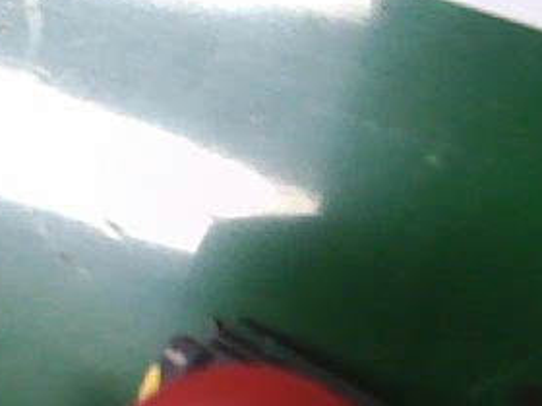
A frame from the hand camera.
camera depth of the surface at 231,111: 17.6 cm
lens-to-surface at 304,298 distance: 17.3 cm
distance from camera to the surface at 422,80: 17.5 cm
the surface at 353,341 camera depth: 17.2 cm
